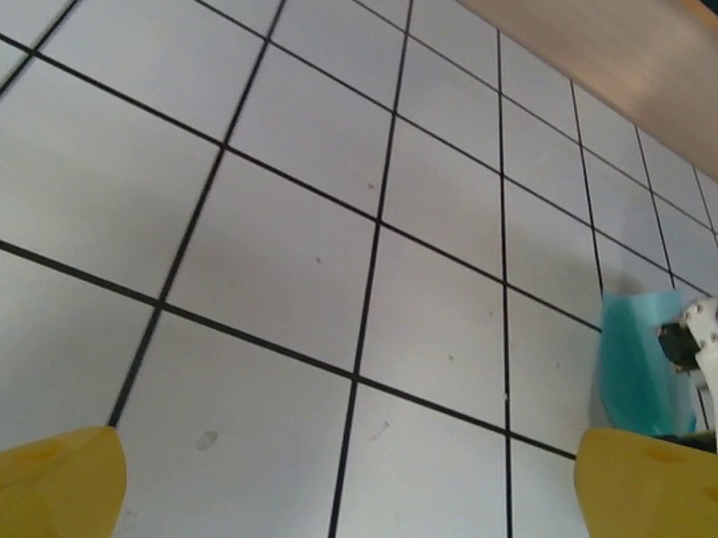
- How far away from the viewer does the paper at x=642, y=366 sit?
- 37.0 centimetres
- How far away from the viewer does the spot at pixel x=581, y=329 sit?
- 37.4 centimetres
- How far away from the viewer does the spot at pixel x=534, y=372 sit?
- 33.0 centimetres
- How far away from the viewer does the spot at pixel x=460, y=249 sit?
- 34.4 centimetres
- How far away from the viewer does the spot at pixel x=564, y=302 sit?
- 37.7 centimetres
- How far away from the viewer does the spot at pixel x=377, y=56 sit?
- 39.2 centimetres
